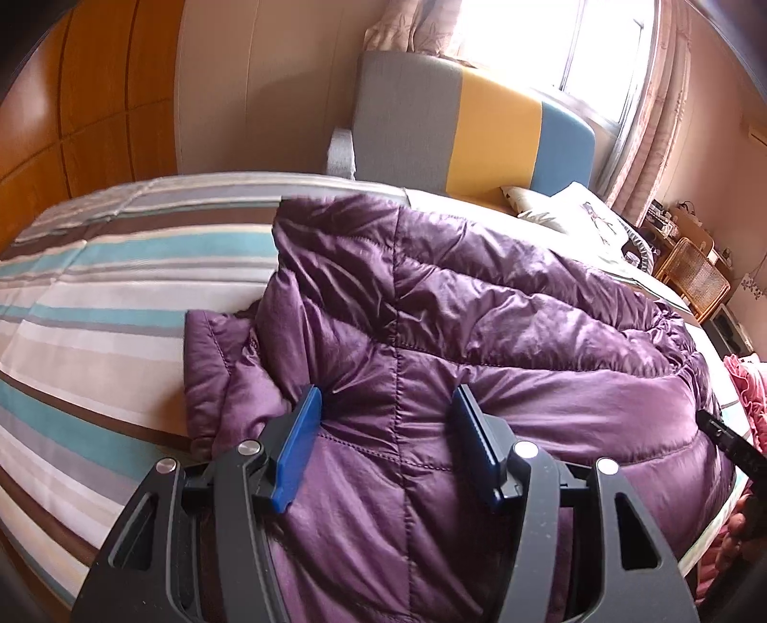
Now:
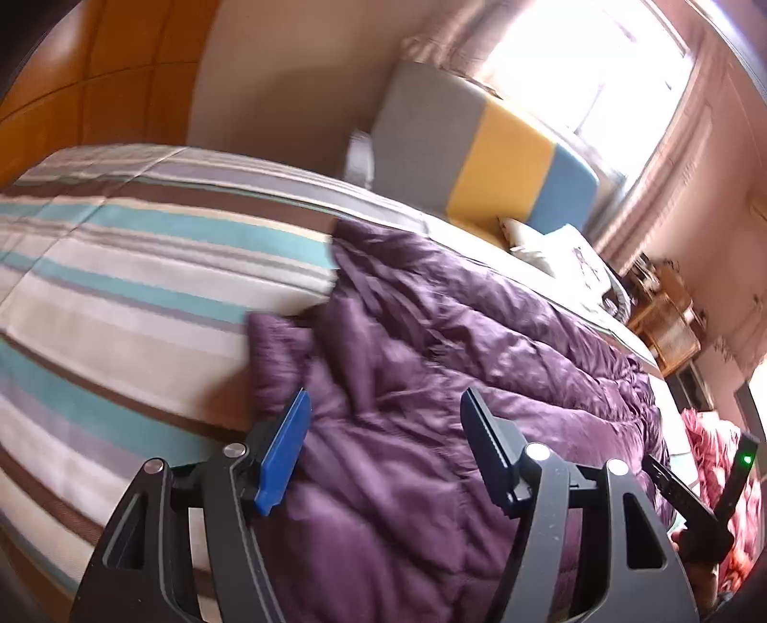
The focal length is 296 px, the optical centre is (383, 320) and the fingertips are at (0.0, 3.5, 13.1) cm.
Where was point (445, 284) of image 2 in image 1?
[405, 245]
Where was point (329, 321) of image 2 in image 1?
[266, 309]
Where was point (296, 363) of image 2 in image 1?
[226, 355]
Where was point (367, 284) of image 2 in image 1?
[309, 261]
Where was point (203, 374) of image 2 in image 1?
[160, 383]
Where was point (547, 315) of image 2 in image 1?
[545, 261]
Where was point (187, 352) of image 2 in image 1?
[149, 364]
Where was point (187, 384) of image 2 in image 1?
[147, 395]
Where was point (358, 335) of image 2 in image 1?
[294, 320]
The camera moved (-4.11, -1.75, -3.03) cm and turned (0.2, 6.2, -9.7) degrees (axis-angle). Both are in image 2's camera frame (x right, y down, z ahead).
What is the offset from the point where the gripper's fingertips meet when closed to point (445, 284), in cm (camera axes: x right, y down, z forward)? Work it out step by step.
In image 1: (405, 245)
Lens distortion: small
Without the rotation = (405, 245) rotated by (-0.2, -6.2, 9.7) degrees = (385, 248)
Disparity in x = 385 - 445 = -60 px
Pixels from centre = 385 - 383 = 2 px
Depth = (focal length * move right - pixels from centre * move ahead) / disparity = (296 * (-4.11) - 2 * (-3.03)) / (-60) = (-1216.56 - (-6.06)) / (-60) = -1210.5 / (-60) = 20.2 cm
Right of the camera = (x - centre x) * depth / focal length = (445 - 383) * 20.2 / 296 = 4.2 cm
Down from the camera = (y - centre y) * depth / focal length = (284 - 320) * 20.2 / 296 = -2.5 cm
Offset = (right, down, depth) - fingertips = (4.2, -2.5, 20.2) - (0.0, 3.5, 13.1) = (4.2, -6.0, 7.1) cm
Between the fingers? no
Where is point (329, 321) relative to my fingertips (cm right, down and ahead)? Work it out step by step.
In image 1: (266, 309)
Lens distortion: small
Without the rotation = (266, 309) rotated by (-0.2, -6.2, 9.7) degrees = (231, 286)
Disparity in x = 231 - 329 = -98 px
Pixels from centre = 231 - 383 = -152 px
Depth = (focal length * move right - pixels from centre * move ahead) / disparity = (296 * (-4.11) - (-152) * (-3.03)) / (-98) = (-1216.56 - 460.56) / (-98) = -1677.12 / (-98) = 17.1 cm
Right of the camera = (x - centre x) * depth / focal length = (329 - 383) * 17.1 / 296 = -3.1 cm
Down from the camera = (y - centre y) * depth / focal length = (321 - 320) * 17.1 / 296 = 0.1 cm
Offset = (right, down, depth) - fingertips = (-3.1, 0.1, 17.1) - (0.0, 3.5, 13.1) = (-3.1, -3.4, 4.0) cm
Between the fingers? no
